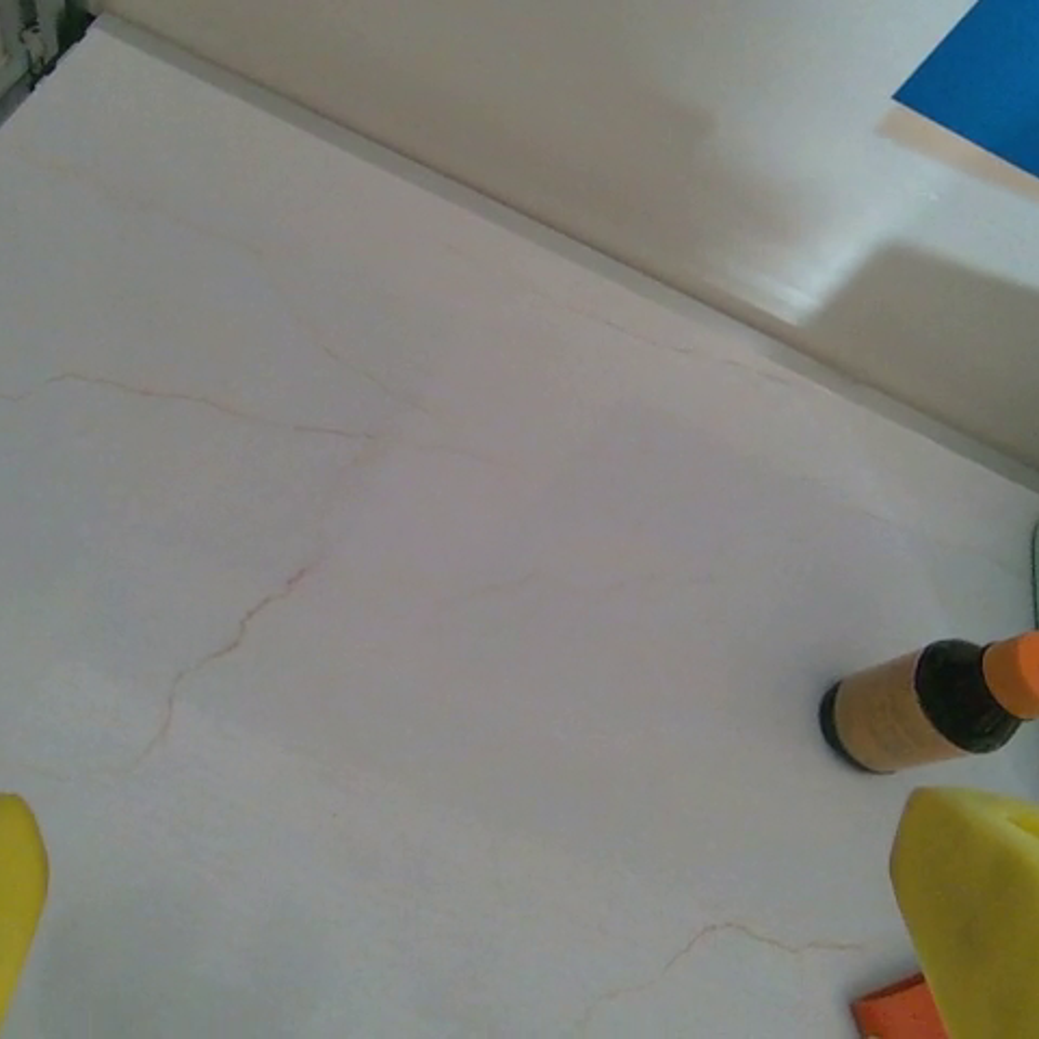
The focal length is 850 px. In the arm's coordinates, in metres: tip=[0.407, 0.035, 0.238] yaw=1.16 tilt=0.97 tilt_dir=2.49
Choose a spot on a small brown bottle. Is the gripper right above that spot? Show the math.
Small brown bottle: pixel (942, 704)
Spot straight below the gripper: (246, 916)
Error right in the picture ~ 0.241 m
Error up in the picture ~ 0.071 m
Picture right, in the arm's axes = (cos(yaw), sin(yaw)) = (cos(1.16), sin(1.16)) = (0.399, 0.917)
Picture up, in the arm's axes = (-sin(yaw), cos(yaw)) = (-0.917, 0.399)
Move = error right * picture right + error up * picture up = 0.241 * (0.399, 0.917) + 0.071 * (-0.917, 0.399) = (0.031, 0.249) m
Target = tip + move = (0.407, 0.035) + (0.031, 0.249) = (0.438, 0.284) m
Distance to move = sqrt(0.031**2 + 0.249**2) = 0.251 m
Lined up (within 0.02 m)? 0.251 >= 0.02, so no
